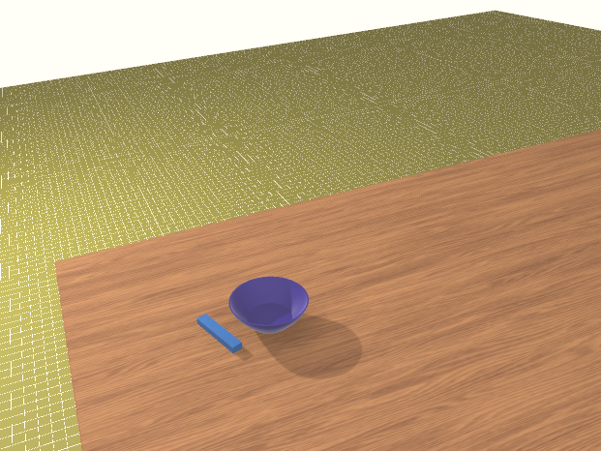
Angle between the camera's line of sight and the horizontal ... 30°
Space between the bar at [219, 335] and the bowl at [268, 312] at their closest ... 1.8cm
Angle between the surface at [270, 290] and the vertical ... 37°
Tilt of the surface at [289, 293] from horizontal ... 54°
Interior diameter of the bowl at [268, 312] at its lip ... 9.5cm
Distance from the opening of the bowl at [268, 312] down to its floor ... 2.8cm
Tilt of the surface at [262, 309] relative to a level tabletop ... 1°
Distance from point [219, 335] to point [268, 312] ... 7.4cm
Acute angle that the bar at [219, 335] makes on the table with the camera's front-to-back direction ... 43°
